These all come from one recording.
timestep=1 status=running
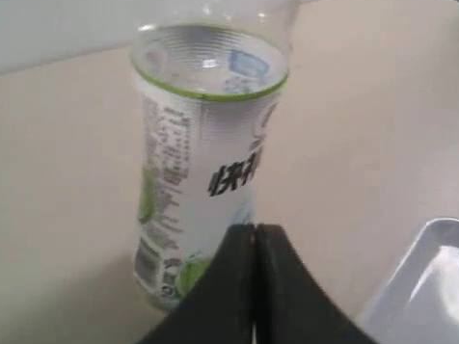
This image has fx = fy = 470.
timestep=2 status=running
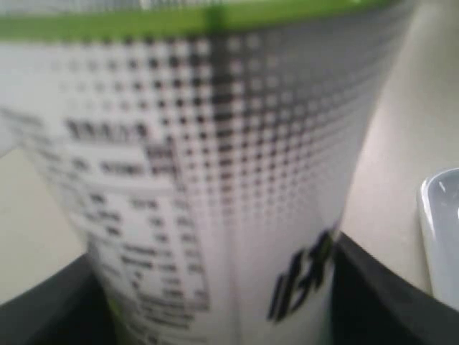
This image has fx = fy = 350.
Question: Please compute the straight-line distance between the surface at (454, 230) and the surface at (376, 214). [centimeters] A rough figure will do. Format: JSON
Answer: {"answer_cm": 4}

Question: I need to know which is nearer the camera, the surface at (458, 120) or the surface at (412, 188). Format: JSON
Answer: {"answer": "surface at (412, 188)"}

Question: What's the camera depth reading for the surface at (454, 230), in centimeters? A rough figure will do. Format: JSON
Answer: {"answer_cm": 18}

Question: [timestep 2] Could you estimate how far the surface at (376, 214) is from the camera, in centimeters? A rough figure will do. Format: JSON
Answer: {"answer_cm": 20}

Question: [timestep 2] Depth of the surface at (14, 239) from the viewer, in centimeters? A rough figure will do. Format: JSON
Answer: {"answer_cm": 24}

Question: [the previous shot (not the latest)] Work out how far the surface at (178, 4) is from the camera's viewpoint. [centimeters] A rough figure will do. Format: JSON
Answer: {"answer_cm": 54}

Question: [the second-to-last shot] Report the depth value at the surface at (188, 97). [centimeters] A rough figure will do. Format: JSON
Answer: {"answer_cm": 18}

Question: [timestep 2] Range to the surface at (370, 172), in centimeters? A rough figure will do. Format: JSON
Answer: {"answer_cm": 23}

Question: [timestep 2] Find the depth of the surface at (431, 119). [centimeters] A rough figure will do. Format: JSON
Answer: {"answer_cm": 26}

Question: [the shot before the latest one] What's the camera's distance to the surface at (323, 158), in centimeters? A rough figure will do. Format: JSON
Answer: {"answer_cm": 40}

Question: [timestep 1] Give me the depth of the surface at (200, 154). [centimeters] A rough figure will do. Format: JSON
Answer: {"answer_cm": 20}

